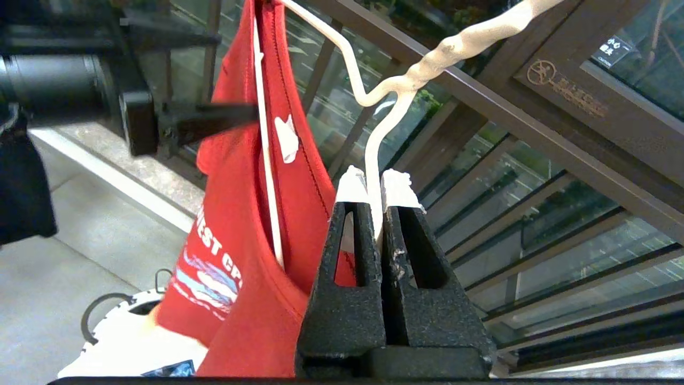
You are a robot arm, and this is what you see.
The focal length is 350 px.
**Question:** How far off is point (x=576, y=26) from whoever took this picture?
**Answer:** Around 49cm.

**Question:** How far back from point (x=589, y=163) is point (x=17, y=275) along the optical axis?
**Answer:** Around 46cm.

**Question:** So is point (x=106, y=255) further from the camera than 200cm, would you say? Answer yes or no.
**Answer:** No.

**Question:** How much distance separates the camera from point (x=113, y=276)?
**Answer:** Around 111cm.

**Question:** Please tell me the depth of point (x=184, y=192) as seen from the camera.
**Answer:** Around 111cm.

